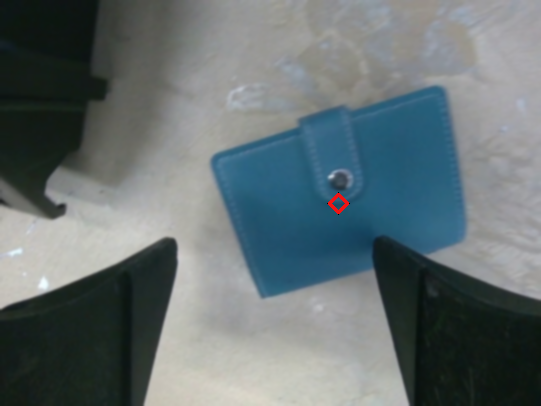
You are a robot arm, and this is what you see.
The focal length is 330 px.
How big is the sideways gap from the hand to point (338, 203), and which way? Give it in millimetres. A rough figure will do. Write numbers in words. Right: twenty-nine millimetres.
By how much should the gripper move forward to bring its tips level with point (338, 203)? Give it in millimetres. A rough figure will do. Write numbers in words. Twelve millimetres.
